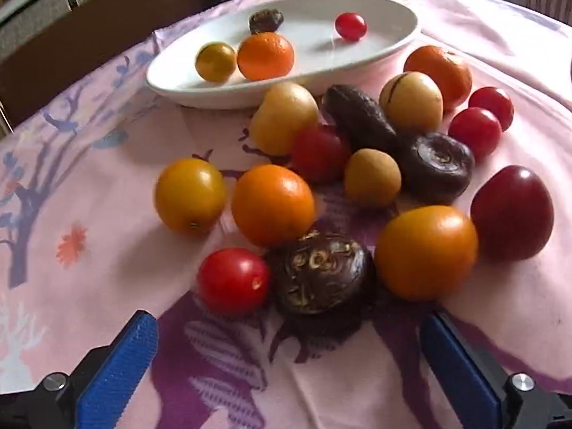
which is wider irl, the cherry tomato at (234, 280) or the dark brown fruit at (319, 277)?
dark brown fruit
camera frame: the location of the dark brown fruit at (319, 277) relative to the cherry tomato at (234, 280), as left/right, up/down, forward/back distances? In m, please.
right: 0.031, then up: 0.002, then back: 0.001
